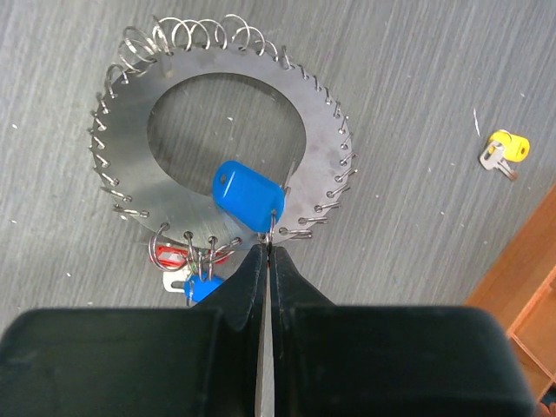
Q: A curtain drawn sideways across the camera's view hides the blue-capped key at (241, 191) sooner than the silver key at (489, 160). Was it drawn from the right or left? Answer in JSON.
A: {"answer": "left"}
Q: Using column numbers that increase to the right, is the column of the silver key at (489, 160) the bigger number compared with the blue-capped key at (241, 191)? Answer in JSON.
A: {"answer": "yes"}
